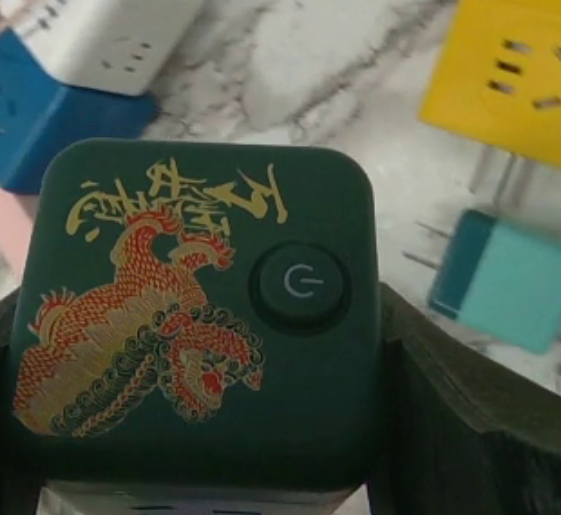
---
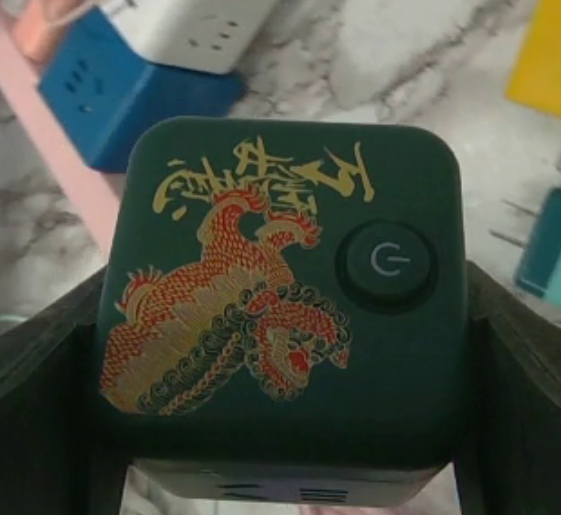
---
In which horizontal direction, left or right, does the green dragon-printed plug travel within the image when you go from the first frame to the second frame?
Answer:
right
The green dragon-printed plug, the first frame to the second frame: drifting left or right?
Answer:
right
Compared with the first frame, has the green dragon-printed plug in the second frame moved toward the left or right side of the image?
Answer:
right
